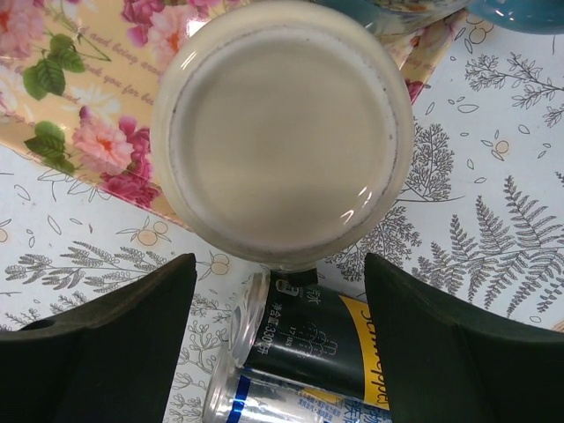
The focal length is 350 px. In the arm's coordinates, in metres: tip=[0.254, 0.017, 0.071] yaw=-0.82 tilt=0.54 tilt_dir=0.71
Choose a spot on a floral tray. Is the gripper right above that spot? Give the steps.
Floral tray: at (83, 62)
Going straight down, the gripper lands at: (278, 214)
Gap right in the picture ~ -0.097 m
Gap up in the picture ~ 0.084 m
Picture right, in the arm's axes = (cos(yaw), sin(yaw)) = (cos(-0.82), sin(-0.82)) = (0.682, -0.731)
Picture up, in the arm's axes = (-sin(yaw), cos(yaw)) = (0.731, 0.682)
Move = gap right * picture right + gap up * picture up = -0.097 * (0.682, -0.731) + 0.084 * (0.731, 0.682) = (-0.005, 0.128) m
New position = tip + move = (0.254, 0.017) + (-0.005, 0.128) = (0.249, 0.145) m
Length of the move = sqrt((-0.005)**2 + 0.128**2) = 0.128 m
Lined up (within 0.02 m)? 0.128 >= 0.02, so no
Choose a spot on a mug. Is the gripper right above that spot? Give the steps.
Mug: at (283, 122)
Going straight down, the gripper lands at: (278, 214)
Gap right in the picture ~ 0.001 m
Gap up in the picture ~ 0.059 m
Picture right, in the arm's axes = (cos(yaw), sin(yaw)) = (cos(-0.82), sin(-0.82)) = (0.682, -0.731)
Picture up, in the arm's axes = (-sin(yaw), cos(yaw)) = (0.731, 0.682)
Move = gap right * picture right + gap up * picture up = 0.001 * (0.682, -0.731) + 0.059 * (0.731, 0.682) = (0.044, 0.040) m
New position = tip + move = (0.254, 0.017) + (0.044, 0.040) = (0.298, 0.057) m
Length of the move = sqrt(0.044**2 + 0.040**2) = 0.059 m
Lined up (within 0.02 m)? 0.059 >= 0.02, so no
